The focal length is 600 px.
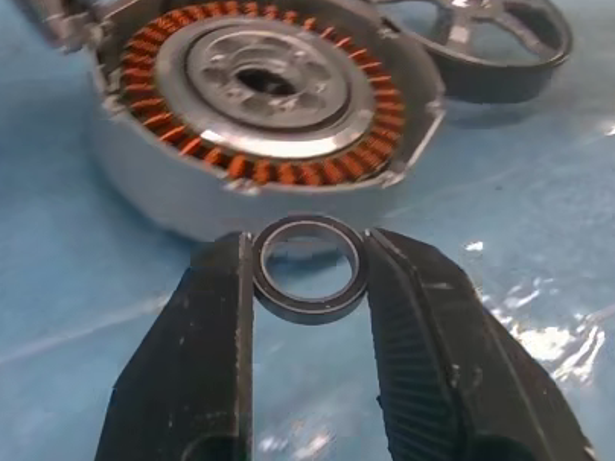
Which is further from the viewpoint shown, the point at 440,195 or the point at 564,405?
the point at 440,195

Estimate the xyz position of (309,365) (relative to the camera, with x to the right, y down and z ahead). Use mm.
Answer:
(0, 29, 133)

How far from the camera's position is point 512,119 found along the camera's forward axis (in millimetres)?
216

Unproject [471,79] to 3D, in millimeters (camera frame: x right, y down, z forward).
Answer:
(54, -50, 202)

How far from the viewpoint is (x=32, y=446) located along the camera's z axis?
11.0 cm

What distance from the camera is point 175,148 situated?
14.0cm

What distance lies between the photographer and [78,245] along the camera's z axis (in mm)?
140

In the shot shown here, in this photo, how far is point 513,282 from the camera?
16.7 cm

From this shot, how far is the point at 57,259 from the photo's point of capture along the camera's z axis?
0.448 feet

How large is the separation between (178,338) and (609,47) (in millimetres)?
266

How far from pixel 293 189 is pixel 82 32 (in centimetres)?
6.2

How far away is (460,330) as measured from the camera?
73 mm

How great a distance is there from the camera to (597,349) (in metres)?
0.16

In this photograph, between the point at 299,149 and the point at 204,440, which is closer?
the point at 204,440

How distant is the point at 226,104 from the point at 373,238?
0.07 metres

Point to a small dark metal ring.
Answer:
(311,271)

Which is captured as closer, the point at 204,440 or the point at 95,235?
the point at 204,440

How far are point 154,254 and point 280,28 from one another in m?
0.08
